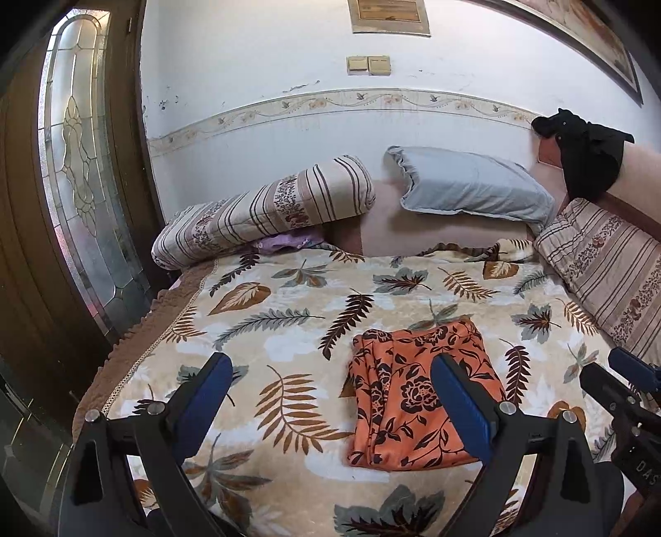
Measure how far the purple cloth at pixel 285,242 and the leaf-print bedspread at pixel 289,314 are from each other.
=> They're about 249 mm apart.
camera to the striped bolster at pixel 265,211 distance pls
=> Its depth is about 639 mm.
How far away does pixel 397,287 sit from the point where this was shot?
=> 633 mm.
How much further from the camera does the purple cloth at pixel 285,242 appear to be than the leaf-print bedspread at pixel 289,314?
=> 155 mm farther.
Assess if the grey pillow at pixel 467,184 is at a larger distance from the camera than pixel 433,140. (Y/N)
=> N
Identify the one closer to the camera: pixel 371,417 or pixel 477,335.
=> The closer one is pixel 371,417.
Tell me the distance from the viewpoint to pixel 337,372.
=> 426 mm or so.
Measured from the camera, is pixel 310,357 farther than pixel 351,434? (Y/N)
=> Y
